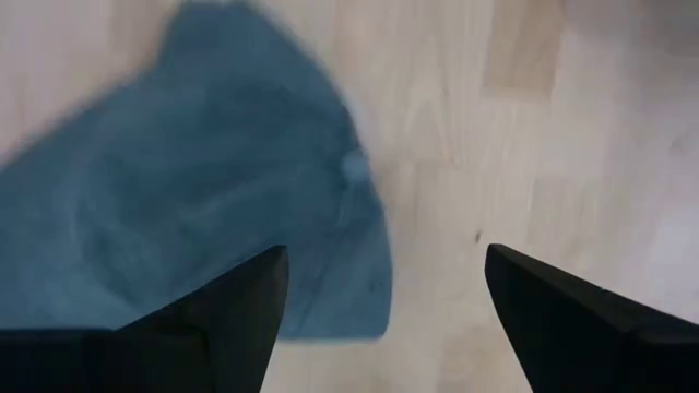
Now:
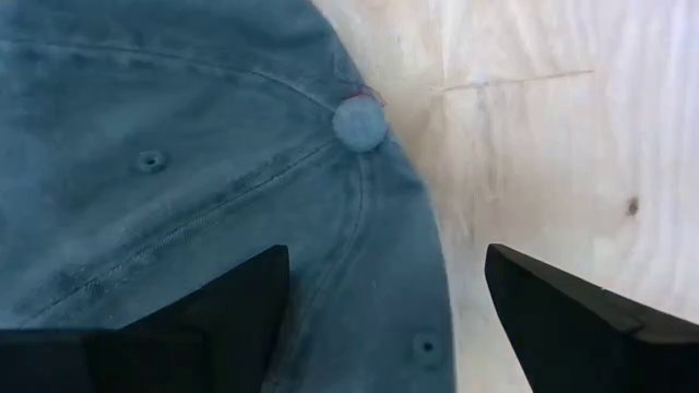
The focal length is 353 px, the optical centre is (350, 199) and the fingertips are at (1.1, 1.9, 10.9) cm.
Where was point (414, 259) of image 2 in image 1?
[375, 248]
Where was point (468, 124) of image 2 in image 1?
[407, 181]
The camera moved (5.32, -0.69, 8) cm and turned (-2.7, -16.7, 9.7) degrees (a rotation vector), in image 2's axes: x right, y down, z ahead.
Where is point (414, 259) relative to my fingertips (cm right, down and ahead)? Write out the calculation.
Same point in image 1: (375, 248)
Lens distortion: small
Without the rotation = (375, 248) rotated by (2.7, 16.7, -9.7) degrees = (490, 220)
Disparity in x = 490 − 414 = 76 px
Pixels from centre = 490 − 350 = 140 px
Depth = (focal length × move right − pixels from centre × move ahead) / disparity = (353 × 5.32 − 140 × 8) / 76 = (1877.96 − 1120) / 76 = 757.96 / 76 = 10.0 cm
Right of the camera = (x − centre x) × depth / focal length = (414 − 350) × 10.0 / 353 = 1.8 cm
Down from the camera = (y − centre y) × depth / focal length = (259 − 199) × 10.0 / 353 = 1.7 cm
From the fingertips = (right, down, depth) − fingertips = (1.8, 1.7, 10.0) − (1.1, 1.9, 10.9) = (0.7, -0.2, -0.9) cm
If I closed now, would that point be between the fingertips? yes
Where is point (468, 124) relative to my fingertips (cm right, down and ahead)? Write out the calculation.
Same point in image 1: (407, 181)
Lens distortion: small
Without the rotation = (407, 181) rotated by (2.7, 16.7, -9.7) degrees = (515, 142)
Disparity in x = 515 − 468 = 47 px
Pixels from centre = 515 − 350 = 165 px
Depth = (focal length × move right − pixels from centre × move ahead) / disparity = (353 × 5.32 − 165 × 8) / 47 = (1877.96 − 1320) / 47 = 557.96 / 47 = 11.9 cm
Right of the camera = (x − centre x) × depth / focal length = (468 − 350) × 11.9 / 353 = 4.0 cm
Down from the camera = (y − centre y) × depth / focal length = (124 − 199) × 11.9 / 353 = -2.5 cm
From the fingertips = (right, down, depth) − fingertips = (4.0, -2.5, 11.9) − (1.1, 1.9, 10.9) = (2.9, -4.4, 1.0) cm
If I closed now, would that point be between the fingertips? no
